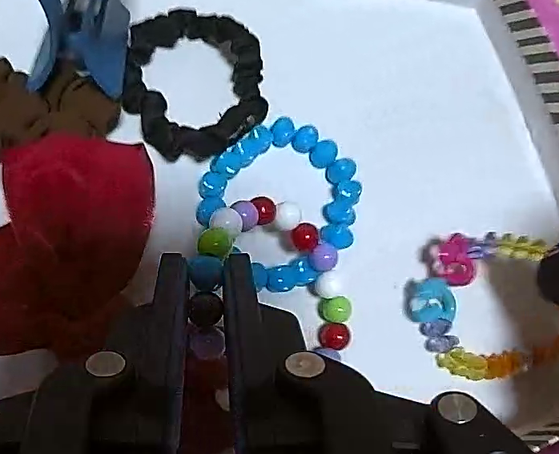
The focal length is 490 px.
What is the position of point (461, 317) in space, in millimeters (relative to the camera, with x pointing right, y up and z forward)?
(72, -37, 185)

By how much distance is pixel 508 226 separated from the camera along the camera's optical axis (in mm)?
208

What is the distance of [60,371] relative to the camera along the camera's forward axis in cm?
7.9

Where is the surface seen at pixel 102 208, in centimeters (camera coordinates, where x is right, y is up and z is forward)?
(-5.0, 0.4, 13.3)

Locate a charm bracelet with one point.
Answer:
(496, 358)

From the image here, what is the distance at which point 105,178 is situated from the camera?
5.28 inches

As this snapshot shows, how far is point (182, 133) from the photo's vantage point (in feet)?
0.548

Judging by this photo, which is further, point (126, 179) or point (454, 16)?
point (454, 16)

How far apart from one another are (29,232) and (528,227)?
206mm

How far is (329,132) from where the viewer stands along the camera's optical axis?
19.6cm

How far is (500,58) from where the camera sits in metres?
0.247

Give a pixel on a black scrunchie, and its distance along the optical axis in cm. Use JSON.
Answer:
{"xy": [191, 86], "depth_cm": 18.5}

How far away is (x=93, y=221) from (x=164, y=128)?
0.049 metres

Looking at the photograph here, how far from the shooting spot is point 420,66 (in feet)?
0.744

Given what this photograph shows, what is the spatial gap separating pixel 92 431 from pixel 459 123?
205 millimetres

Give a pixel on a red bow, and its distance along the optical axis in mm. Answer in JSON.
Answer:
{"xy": [64, 229], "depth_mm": 128}

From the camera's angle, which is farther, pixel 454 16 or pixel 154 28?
pixel 454 16

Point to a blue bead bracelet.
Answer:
(335,165)

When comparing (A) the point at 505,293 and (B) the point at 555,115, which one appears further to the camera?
(B) the point at 555,115

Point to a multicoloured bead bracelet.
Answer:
(307, 236)

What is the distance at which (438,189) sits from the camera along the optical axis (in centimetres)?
20.3
